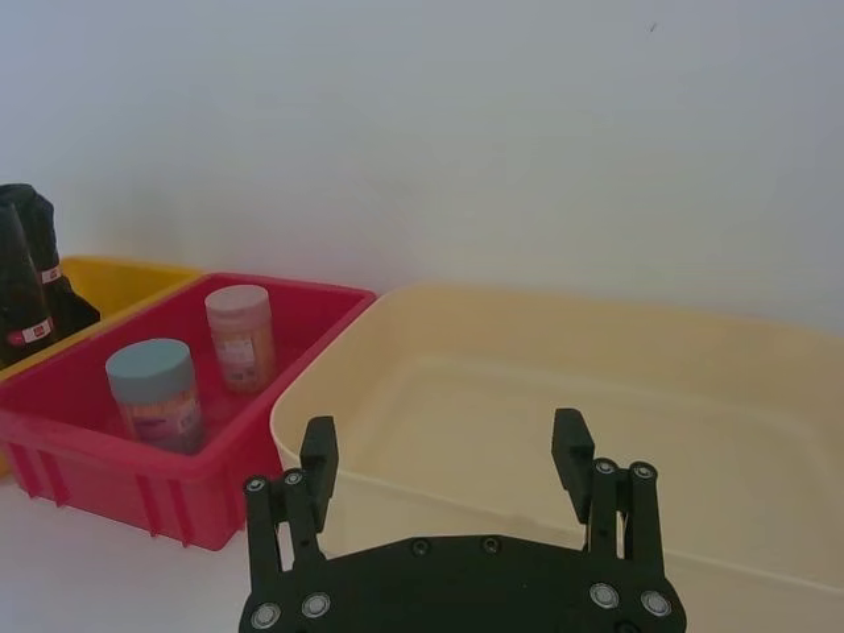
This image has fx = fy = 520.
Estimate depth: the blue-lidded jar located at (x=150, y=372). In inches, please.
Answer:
12.3
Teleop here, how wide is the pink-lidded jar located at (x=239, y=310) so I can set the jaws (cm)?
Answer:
4.5
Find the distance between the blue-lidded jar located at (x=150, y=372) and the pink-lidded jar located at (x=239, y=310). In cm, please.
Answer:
9.7
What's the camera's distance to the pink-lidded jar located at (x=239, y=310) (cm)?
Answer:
39.9
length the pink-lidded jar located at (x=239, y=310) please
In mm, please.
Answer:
88
